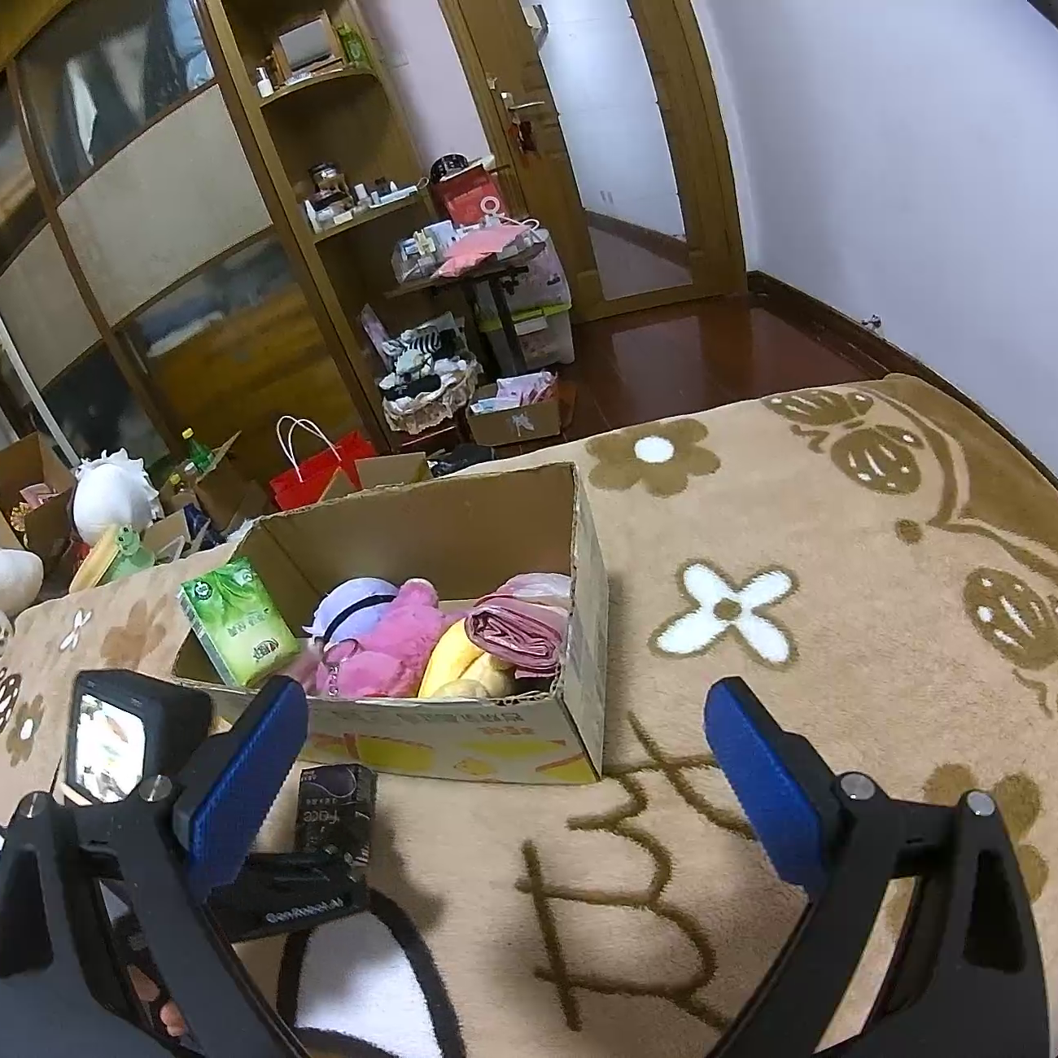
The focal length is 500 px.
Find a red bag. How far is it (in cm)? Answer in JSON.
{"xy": [298, 487], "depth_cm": 93.9}
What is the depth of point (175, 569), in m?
0.55
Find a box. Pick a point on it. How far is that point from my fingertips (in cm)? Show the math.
Where the fingertips would meet: pixel (510, 678), depth ≈ 12.9 cm
Box: pixel (533, 420), depth ≈ 126.8 cm
Ahead = object depth - fingertip depth = 126.8 - 12.9 = 113.9 cm
Right of the fingertips ≈ 6.8 cm
Down from the fingertips ≈ -34.4 cm
Distance = √(ahead² + right² + down²) = √(113.9² + 6.8² + (-34.4)²) = 119.2 cm
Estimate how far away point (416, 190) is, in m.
1.12
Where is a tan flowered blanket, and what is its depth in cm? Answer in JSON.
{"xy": [854, 548], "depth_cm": 28.4}
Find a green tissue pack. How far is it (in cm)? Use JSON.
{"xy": [248, 640], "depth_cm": 27.1}
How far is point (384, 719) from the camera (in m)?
0.21
